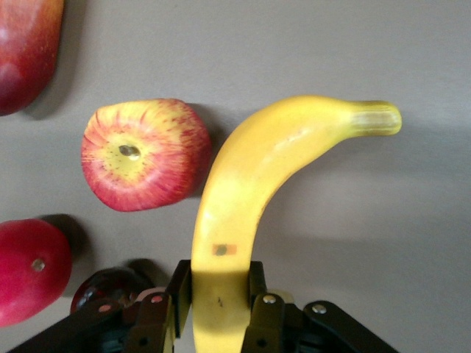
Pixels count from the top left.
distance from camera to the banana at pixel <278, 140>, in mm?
135mm
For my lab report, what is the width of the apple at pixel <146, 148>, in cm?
7.4cm
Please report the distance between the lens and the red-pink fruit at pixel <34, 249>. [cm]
19.7cm
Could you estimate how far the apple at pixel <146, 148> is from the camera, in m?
0.149m
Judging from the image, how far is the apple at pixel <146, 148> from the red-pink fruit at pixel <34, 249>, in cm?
12.3cm
